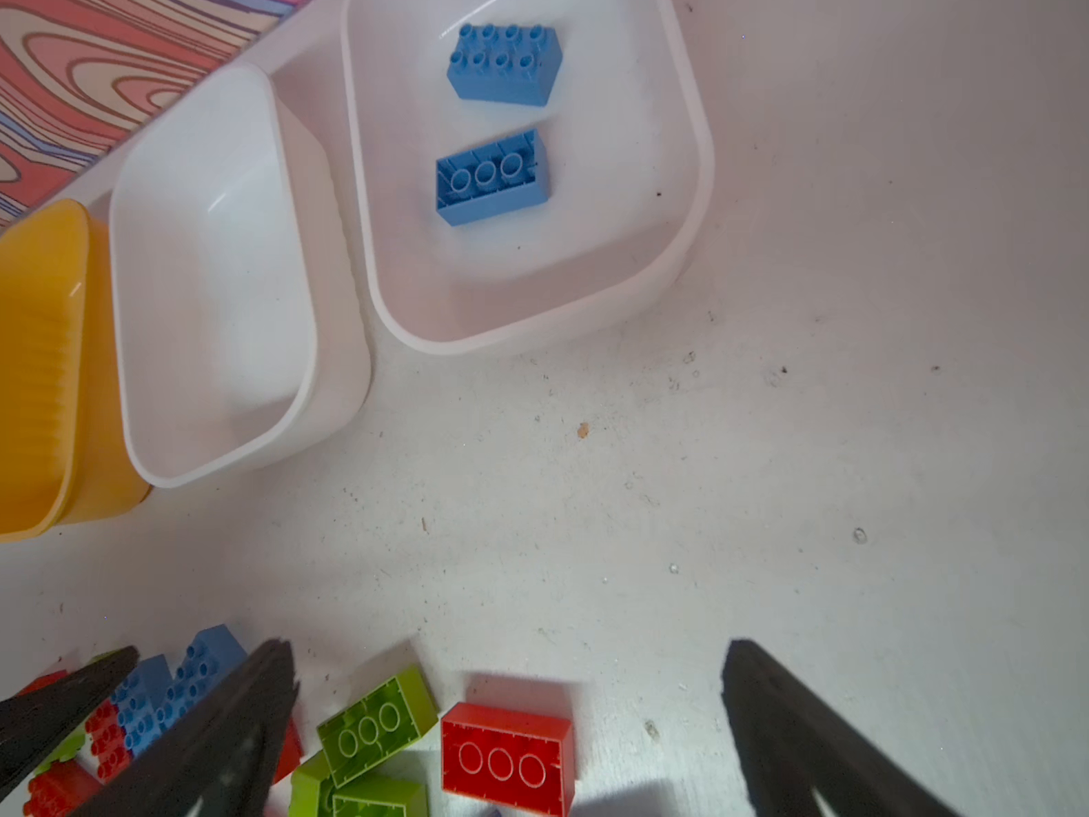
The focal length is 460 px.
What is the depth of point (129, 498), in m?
0.364
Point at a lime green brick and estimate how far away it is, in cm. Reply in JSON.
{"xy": [310, 780], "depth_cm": 25.4}
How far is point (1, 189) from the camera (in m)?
0.534
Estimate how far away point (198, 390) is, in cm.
34.4
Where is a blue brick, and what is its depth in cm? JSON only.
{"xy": [503, 60], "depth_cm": 27.2}
